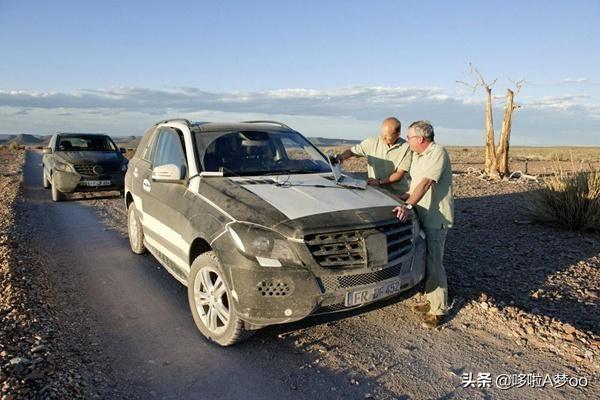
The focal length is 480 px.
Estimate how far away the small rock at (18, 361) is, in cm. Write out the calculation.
Opposite edges: (9, 361), (29, 360)
True span ≈ 15.5 cm
Span in pixels = √((29 − 9)² + (361 − 360)²) = 20 px
Distance = focal length × true span / span in pixels = 480 × 15.5 / 20 = 372.0 cm
